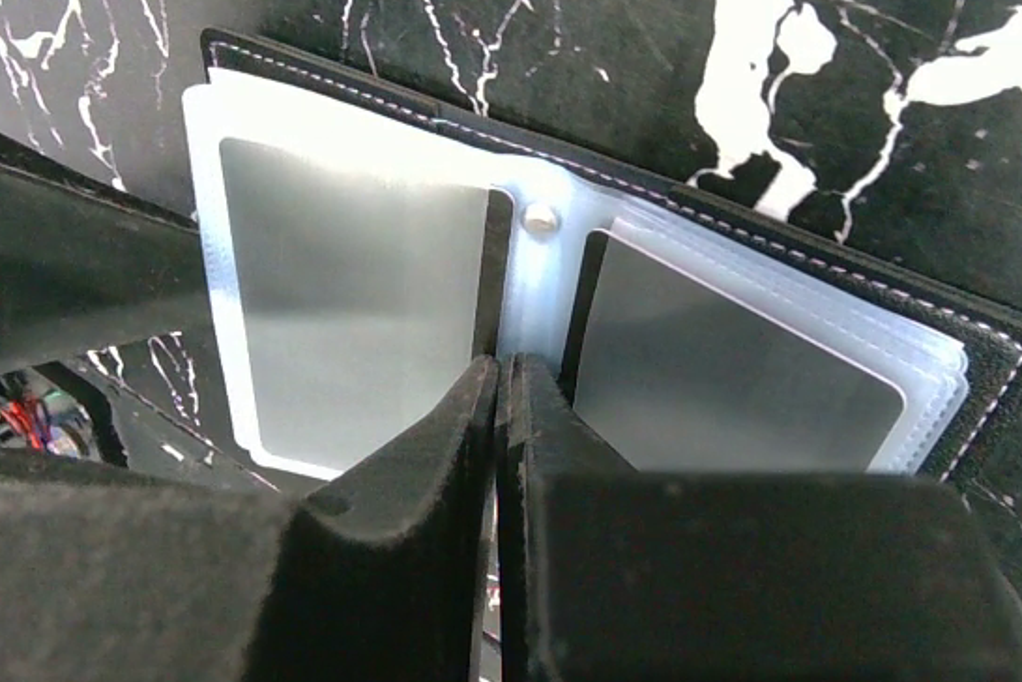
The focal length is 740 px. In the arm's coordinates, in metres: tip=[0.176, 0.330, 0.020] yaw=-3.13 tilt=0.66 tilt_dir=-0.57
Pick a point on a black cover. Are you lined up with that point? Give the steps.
Black cover: at (991, 341)
Going straight down, the gripper lands at: (518, 350)
Gap right in the image: about 0.078 m
Gap up in the image: about 0.034 m
Image right, in the arm's axes = (cos(yaw), sin(yaw)) = (cos(-3.13), sin(-3.13)) = (-1.000, -0.012)
Image up, in the arm's axes = (-sin(yaw), cos(yaw)) = (0.012, -1.000)
Move = gap right * image right + gap up * image up = 0.078 * (-1.000, -0.012) + 0.034 * (0.012, -1.000) = (-0.078, -0.035) m
New position = tip + move = (0.176, 0.330) + (-0.078, -0.035) = (0.098, 0.295) m
Length of the move = sqrt((-0.078)^2 + (-0.035)^2) = 0.085 m
Lined up (within 0.02 m)? 0.085 >= 0.02, so no
